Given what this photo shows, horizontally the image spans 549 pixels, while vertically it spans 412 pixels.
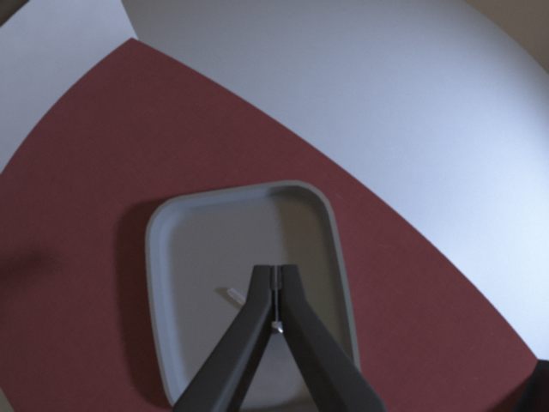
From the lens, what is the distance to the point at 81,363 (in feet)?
0.664

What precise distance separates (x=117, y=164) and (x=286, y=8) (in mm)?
1848

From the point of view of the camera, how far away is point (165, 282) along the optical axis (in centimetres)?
23.9

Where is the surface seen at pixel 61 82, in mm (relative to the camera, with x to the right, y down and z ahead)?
(-434, -251, 324)

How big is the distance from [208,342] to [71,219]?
9.85 inches

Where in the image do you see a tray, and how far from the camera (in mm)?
(221, 259), 248 mm

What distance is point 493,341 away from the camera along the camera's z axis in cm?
20.9

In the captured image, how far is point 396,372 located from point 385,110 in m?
1.203

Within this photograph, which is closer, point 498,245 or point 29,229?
point 29,229

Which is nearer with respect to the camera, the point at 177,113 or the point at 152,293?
the point at 152,293

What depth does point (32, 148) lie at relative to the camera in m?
0.304

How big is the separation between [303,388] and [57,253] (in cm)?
35.9

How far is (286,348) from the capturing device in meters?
0.220

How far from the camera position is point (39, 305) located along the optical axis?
0.221 m

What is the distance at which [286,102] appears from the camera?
110.7 cm

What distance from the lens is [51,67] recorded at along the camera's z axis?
11.13 inches

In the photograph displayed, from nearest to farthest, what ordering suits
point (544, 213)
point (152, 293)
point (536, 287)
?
point (152, 293) → point (536, 287) → point (544, 213)

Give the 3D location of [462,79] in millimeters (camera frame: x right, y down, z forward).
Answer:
(1361, -914, 1250)
